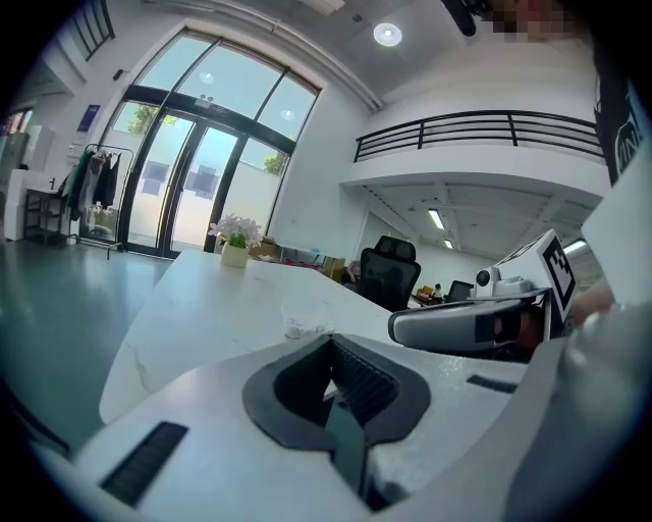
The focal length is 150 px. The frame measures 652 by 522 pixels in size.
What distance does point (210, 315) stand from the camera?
236 millimetres

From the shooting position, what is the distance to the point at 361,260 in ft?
4.150

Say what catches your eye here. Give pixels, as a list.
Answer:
- container [305, 326]

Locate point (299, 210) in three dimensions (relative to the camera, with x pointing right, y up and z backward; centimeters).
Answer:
(-56.4, 96.2, -296.5)

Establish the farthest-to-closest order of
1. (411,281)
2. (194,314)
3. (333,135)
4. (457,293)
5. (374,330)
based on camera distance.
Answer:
(333,135) → (457,293) → (411,281) → (374,330) → (194,314)

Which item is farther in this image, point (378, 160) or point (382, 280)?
point (378, 160)

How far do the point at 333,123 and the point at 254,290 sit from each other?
4.009 meters

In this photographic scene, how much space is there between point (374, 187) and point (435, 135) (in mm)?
1847

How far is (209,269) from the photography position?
432 mm

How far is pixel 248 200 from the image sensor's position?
8.572ft

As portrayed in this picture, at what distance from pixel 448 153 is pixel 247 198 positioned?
11.232ft

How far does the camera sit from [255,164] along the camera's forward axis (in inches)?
98.68

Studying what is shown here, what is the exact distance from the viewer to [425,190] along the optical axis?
9.135 ft

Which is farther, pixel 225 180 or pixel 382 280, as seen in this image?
pixel 225 180

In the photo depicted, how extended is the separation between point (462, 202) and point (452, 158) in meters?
1.449

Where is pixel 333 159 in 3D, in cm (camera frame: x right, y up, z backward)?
(14.2, 222.5, -310.4)

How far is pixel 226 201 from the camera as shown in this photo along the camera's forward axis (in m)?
2.392

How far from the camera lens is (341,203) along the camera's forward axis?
3534mm
